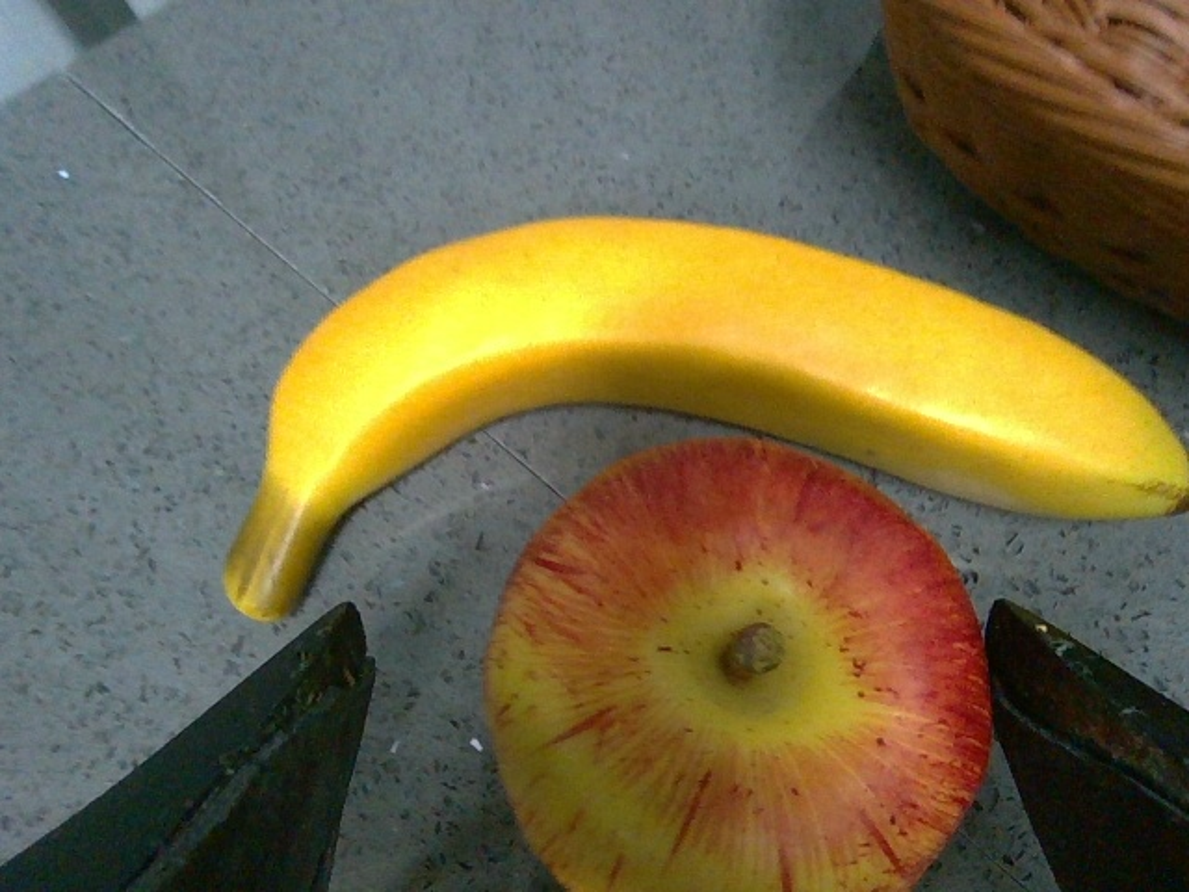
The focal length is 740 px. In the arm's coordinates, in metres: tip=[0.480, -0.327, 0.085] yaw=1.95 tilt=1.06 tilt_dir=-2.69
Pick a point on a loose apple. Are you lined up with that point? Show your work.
Loose apple: pixel (744, 671)
Spot straight below the gripper: (658, 612)
Gap right in the image ~ 0.010 m
Gap up in the image ~ -0.010 m
Image right, in the arm's axes = (cos(yaw), sin(yaw)) = (cos(1.95), sin(1.95)) = (-0.370, 0.929)
Image up, in the arm's axes = (-sin(yaw), cos(yaw)) = (-0.929, -0.370)
Move = gap right * image right + gap up * image up = 0.010 * (-0.370, 0.929) + (-0.010) * (-0.929, -0.370) = (0.006, 0.013) m
New position = tip + move = (0.480, -0.327) + (0.006, 0.013) = (0.486, -0.314) m
Distance to move = sqrt(0.006**2 + 0.013**2) = 0.014 m
Lined up (within 0.02 m)? 0.014 < 0.02, so yes
